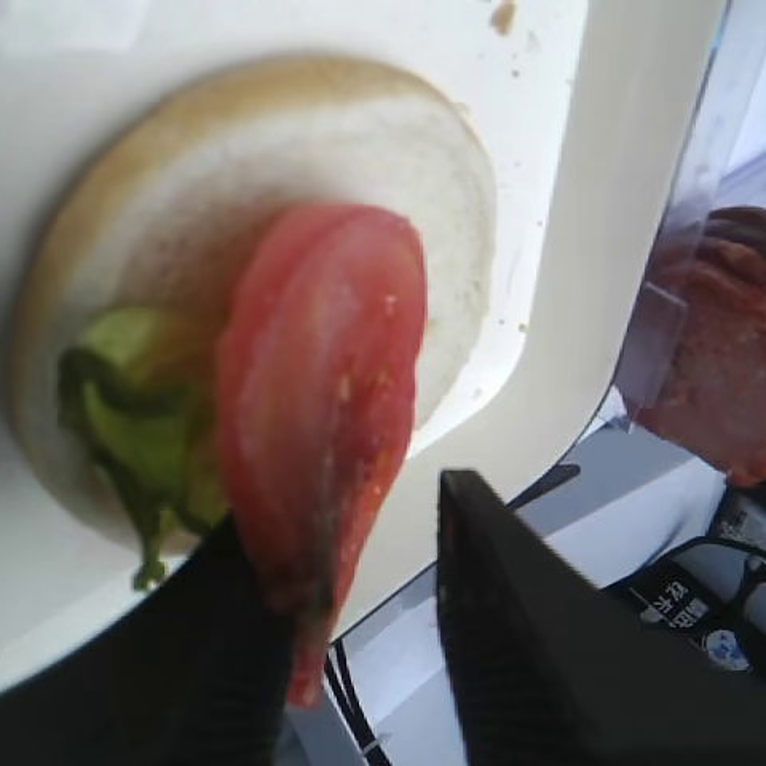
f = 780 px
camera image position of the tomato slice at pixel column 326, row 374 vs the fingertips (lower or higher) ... Higher
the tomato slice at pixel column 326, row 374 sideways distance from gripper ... Left: 6 millimetres
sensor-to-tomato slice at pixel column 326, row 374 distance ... 98 millimetres
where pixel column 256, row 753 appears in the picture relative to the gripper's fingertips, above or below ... Below
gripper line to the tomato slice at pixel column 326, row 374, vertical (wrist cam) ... Up: 31 millimetres
